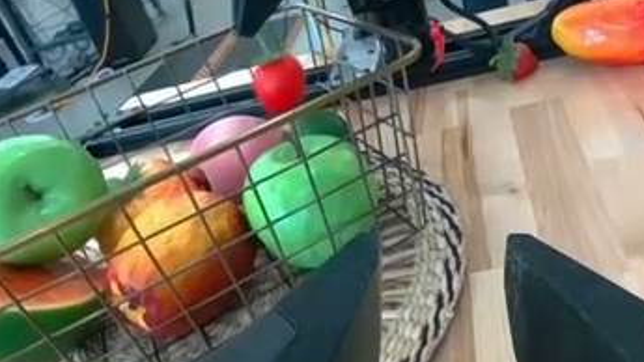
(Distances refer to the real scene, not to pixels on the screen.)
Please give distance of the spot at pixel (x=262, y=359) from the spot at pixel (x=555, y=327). The distance is about 4.0 centimeters.
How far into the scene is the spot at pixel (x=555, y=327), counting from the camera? It's 7.8 centimeters away.
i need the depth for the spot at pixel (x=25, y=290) That's 34.3 centimeters.
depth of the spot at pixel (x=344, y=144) Somewhere near 37.5 centimeters.
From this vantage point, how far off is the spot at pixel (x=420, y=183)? Its depth is about 42.3 centimeters.
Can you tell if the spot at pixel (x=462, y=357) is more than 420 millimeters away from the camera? no
